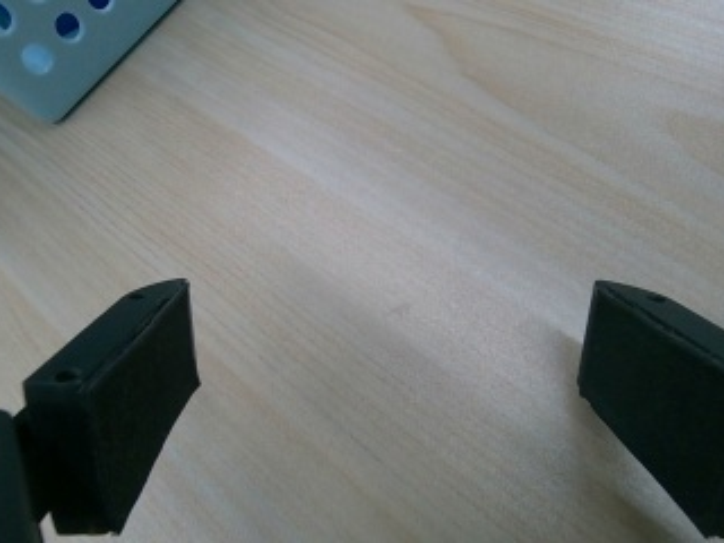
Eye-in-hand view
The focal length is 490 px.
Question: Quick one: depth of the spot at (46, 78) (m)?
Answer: From where the picture was taken, the spot at (46, 78) is about 0.159 metres away.

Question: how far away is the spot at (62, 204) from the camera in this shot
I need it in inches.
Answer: The spot at (62, 204) has a depth from the camera of 6.2 inches.

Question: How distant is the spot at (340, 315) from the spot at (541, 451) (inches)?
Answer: The distance from the spot at (541, 451) to the spot at (340, 315) is 2.2 inches.

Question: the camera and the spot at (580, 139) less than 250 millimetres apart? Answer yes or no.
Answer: Yes.

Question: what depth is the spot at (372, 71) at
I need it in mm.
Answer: In camera coordinates, the spot at (372, 71) has a depth of 156 millimetres.

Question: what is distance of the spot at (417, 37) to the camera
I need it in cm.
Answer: The depth of the spot at (417, 37) is 15.8 centimetres.

